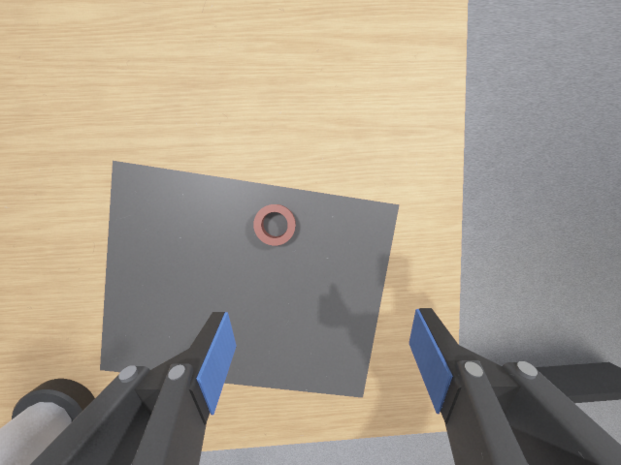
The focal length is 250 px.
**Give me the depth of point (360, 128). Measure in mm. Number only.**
312

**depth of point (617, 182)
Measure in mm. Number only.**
1312

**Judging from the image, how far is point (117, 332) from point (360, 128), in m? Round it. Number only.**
0.41

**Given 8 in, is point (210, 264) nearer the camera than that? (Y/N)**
N

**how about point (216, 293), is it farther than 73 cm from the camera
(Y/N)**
N

